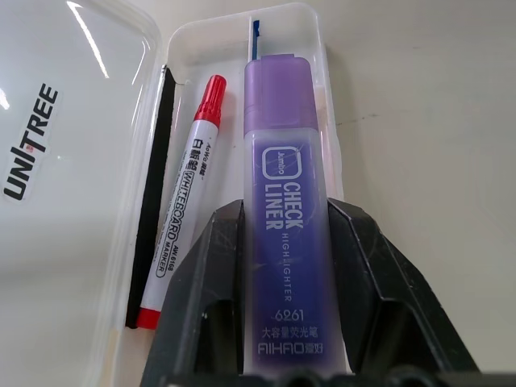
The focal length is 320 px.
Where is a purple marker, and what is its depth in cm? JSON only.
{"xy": [293, 326], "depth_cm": 7.5}
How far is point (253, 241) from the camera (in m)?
0.08
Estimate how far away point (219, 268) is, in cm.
6.7
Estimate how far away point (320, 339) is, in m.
0.07
